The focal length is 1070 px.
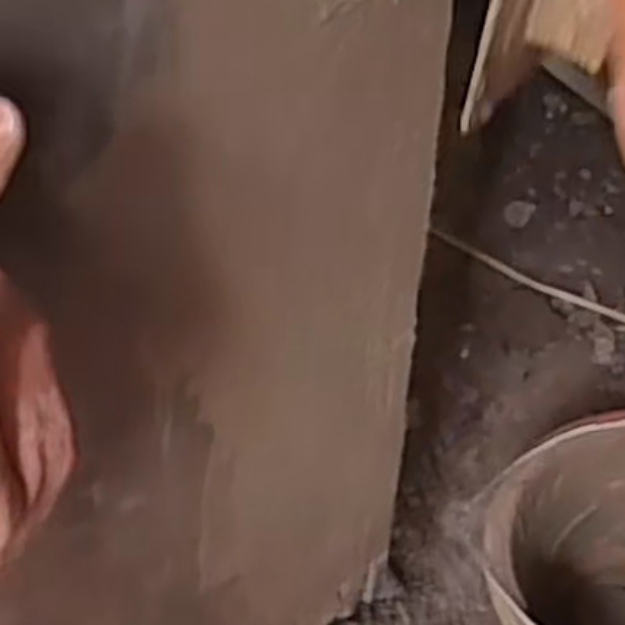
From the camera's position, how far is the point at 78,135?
32.9 centimetres

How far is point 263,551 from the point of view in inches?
23.62

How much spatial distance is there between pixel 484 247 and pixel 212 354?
0.767 meters

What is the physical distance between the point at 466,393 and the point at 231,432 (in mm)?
569

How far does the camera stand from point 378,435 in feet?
1.984

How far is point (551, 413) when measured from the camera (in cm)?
99.6

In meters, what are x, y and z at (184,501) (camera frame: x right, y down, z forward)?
(-0.059, 0.089, 0.505)

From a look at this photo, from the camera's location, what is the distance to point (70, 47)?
309 mm

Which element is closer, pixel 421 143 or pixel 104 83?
pixel 104 83

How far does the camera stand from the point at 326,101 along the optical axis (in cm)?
39.2

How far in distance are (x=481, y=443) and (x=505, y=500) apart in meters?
0.221

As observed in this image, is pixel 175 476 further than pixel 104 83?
Yes

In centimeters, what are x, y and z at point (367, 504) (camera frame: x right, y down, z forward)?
(3.4, 11.9, 66.0)

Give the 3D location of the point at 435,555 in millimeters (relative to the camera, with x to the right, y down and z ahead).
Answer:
(107, 210, 914)

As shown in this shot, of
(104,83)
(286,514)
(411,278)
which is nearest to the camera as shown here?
(104,83)

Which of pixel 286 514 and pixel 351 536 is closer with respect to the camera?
pixel 286 514

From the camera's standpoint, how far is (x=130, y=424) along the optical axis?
1.453 feet

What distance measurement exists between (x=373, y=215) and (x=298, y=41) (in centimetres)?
11.2

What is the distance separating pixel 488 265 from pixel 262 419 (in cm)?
66.2

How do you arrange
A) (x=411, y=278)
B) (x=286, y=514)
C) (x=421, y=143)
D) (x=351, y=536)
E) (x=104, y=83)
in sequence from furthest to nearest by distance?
1. (x=351, y=536)
2. (x=286, y=514)
3. (x=411, y=278)
4. (x=421, y=143)
5. (x=104, y=83)

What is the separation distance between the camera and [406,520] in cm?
93.8

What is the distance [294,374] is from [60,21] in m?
0.237

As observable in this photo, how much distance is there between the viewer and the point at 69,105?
320 millimetres
